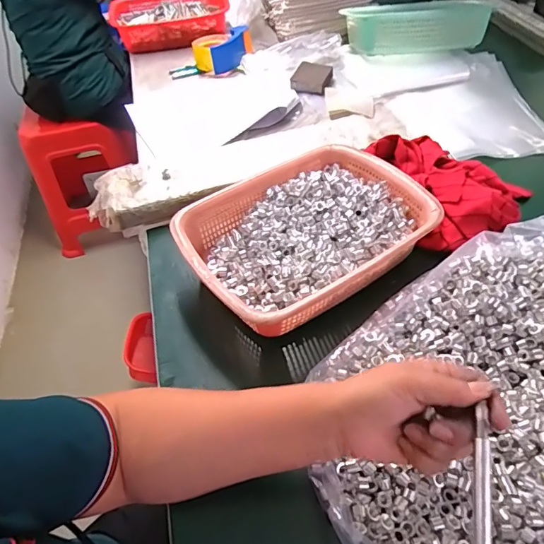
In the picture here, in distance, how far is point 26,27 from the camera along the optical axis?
118.9cm

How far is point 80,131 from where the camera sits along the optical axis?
1359 millimetres

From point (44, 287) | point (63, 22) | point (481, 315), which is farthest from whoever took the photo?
point (44, 287)

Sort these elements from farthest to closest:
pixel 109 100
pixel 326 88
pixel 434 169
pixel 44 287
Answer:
pixel 44 287 > pixel 109 100 > pixel 326 88 > pixel 434 169

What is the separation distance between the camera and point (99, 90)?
128.9cm

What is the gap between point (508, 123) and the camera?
776mm

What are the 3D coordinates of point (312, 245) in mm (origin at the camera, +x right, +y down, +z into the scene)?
(51, -33, 547)

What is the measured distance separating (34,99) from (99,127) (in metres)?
0.200

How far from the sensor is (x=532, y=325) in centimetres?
44.6

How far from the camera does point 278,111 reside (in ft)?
2.606

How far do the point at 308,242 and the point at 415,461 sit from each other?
0.949ft

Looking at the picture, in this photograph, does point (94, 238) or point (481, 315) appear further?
point (94, 238)

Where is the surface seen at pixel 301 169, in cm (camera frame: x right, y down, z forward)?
(4.1, -14.2, 60.9)

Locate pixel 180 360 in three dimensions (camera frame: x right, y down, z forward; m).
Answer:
(-0.104, 0.101, 0.496)

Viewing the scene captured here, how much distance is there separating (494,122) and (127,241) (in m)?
1.290

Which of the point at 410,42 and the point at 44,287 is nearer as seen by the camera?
the point at 410,42

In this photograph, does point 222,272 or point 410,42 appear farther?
point 410,42

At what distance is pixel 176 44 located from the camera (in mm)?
1040

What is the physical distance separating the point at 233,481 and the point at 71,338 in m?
1.320

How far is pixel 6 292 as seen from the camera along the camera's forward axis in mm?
1479

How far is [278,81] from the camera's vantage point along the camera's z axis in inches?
37.29

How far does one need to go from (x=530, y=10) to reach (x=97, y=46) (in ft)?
3.678

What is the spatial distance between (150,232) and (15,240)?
124.8 cm
